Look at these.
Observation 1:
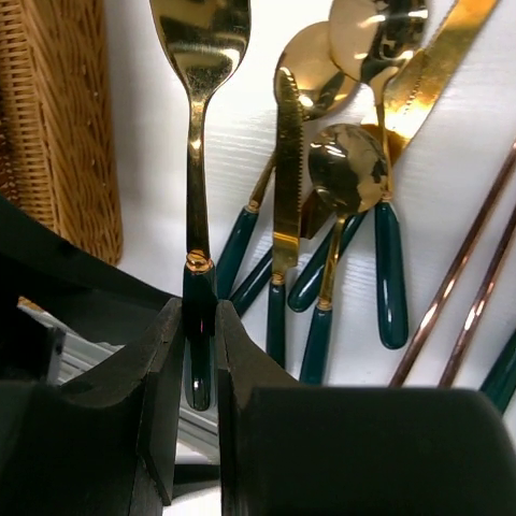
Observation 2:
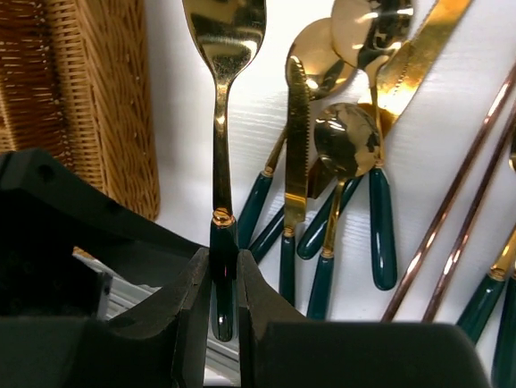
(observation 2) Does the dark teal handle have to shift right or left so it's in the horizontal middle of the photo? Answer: left
